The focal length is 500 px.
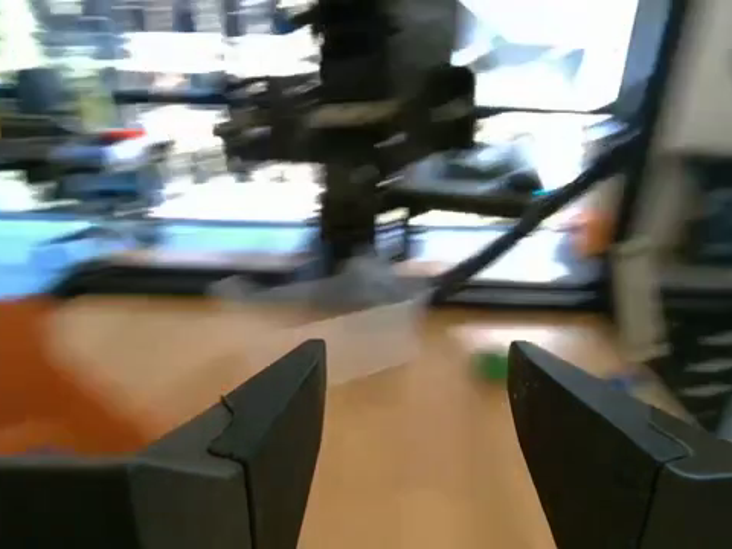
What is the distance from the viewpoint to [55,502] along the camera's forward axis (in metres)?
0.036

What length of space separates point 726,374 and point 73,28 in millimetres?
3518

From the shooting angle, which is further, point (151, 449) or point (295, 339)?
point (295, 339)

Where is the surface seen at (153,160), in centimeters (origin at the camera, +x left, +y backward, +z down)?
(93.2, -216.8, -49.8)

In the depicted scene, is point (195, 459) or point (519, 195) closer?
point (195, 459)

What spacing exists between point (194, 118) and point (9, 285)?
1392 mm

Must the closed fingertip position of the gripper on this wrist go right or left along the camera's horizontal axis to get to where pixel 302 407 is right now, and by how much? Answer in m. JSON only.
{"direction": "left", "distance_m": 0.022}

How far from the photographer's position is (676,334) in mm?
687

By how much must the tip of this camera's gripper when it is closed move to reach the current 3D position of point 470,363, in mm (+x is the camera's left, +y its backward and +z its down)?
(-109, -457, 83)

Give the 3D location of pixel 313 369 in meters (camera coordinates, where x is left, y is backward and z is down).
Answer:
(0.010, -0.089, 0.017)

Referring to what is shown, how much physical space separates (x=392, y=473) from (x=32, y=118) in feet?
6.451

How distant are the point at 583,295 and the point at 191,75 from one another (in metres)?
2.957

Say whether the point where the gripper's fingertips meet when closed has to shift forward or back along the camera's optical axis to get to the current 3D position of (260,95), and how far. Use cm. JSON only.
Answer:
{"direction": "forward", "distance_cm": 25.0}

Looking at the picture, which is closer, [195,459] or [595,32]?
[195,459]

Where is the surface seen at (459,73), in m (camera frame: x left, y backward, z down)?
(-0.064, -0.336, -0.137)

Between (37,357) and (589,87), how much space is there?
3461 mm

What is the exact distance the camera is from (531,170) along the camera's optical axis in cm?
105.7

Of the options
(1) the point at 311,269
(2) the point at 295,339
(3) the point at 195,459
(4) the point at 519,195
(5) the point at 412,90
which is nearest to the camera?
(3) the point at 195,459

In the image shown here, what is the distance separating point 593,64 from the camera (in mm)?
3101

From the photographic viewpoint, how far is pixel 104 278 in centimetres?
68.5

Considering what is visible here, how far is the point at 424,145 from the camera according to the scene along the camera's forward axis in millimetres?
349

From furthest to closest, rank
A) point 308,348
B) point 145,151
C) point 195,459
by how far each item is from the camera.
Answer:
point 145,151 → point 308,348 → point 195,459

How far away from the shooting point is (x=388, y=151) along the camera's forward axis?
365mm

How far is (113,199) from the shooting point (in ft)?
8.796

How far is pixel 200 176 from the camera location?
318.0 centimetres

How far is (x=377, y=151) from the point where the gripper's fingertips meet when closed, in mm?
282

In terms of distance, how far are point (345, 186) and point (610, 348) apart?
1.395 feet
